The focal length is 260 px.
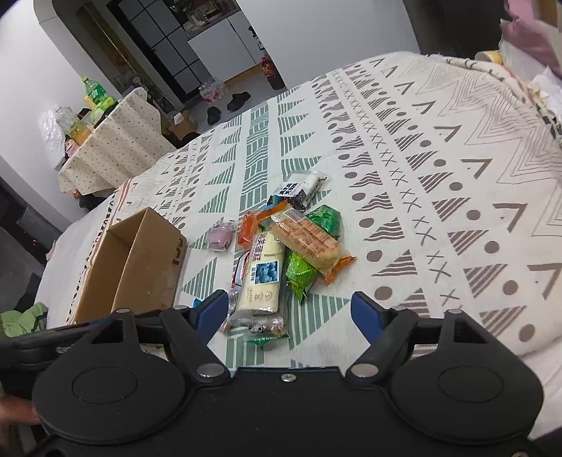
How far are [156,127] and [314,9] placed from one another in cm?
107.7

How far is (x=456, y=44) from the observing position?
1.416ft

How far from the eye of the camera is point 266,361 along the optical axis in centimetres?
25.5

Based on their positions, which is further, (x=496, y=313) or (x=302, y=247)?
(x=302, y=247)

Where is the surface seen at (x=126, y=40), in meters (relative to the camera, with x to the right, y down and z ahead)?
(-2.060, -2.419, 2.169)

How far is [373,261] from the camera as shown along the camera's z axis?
10.51 inches

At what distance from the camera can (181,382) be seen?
1.93 inches

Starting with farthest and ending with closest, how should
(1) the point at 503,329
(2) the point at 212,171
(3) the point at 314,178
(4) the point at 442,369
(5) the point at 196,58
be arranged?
(5) the point at 196,58 > (2) the point at 212,171 > (3) the point at 314,178 > (1) the point at 503,329 > (4) the point at 442,369

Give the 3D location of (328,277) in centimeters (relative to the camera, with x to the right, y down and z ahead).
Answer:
(4.1, 4.8, 26.5)

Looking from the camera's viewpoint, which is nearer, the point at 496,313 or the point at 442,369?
the point at 442,369

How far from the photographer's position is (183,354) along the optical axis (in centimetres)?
6.1

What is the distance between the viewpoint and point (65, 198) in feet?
4.509

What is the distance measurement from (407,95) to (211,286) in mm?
469

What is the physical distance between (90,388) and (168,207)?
608 millimetres

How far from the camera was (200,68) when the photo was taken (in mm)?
2733

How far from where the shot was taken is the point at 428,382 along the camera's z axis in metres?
0.047

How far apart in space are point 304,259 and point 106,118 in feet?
3.384

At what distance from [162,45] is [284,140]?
3.244 metres

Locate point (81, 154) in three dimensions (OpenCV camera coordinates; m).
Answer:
(-0.835, -0.309, 0.780)

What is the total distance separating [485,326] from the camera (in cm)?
17.0

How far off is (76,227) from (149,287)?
3.447 ft

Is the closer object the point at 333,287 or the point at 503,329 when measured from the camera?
the point at 503,329

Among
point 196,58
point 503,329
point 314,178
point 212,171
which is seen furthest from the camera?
point 196,58
